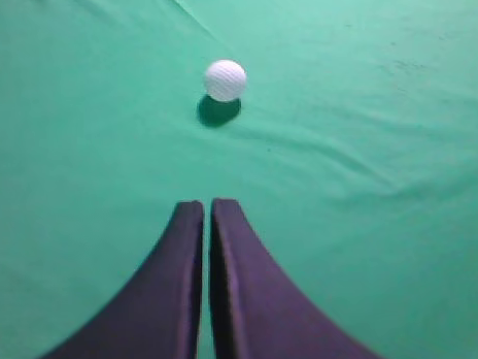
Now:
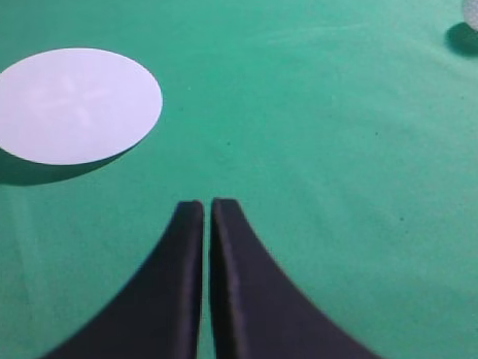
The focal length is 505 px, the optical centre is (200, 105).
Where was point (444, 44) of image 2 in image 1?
[196, 118]
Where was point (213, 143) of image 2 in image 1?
[16, 271]
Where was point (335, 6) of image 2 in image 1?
[109, 94]
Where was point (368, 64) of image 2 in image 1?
[140, 151]
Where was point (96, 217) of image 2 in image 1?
out of view
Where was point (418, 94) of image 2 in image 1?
[180, 173]
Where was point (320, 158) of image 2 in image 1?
[109, 259]
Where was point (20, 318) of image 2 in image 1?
out of view
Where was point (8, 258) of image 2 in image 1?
out of view
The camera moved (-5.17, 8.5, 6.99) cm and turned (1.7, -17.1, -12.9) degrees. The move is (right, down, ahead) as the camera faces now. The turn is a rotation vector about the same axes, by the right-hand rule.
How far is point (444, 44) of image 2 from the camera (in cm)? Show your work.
Match in image 1: (196, 118)
Lens distortion: small
Without the rotation = (196, 118) rotated by (-1.7, 17.1, 12.9) degrees = (345, 150)
Parallax in y = 150 - 44 = 106 px
Pixels from centre = 150 - 105 = 45 px
Depth = (focal length * move down - pixels from centre * move ahead) / parallax = (505 * 8.5 - 45 * 6.99) / 106 = (4292.5 - 314.55) / 106 = 3977.95 / 106 = 37.5 cm
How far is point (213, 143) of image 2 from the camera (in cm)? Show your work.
Match in image 1: (16, 271)
Lens distortion: small
Without the rotation = (16, 271) rotated by (-1.7, 17.1, 12.9) degrees = (141, 249)
Parallax in y = 249 - 143 = 106 px
Pixels from centre = 249 - 105 = 144 px
Depth = (focal length * move down - pixels from centre * move ahead) / parallax = (505 * 8.5 - 144 * 6.99) / 106 = (4292.5 - 1006.56) / 106 = 3285.94 / 106 = 31.0 cm
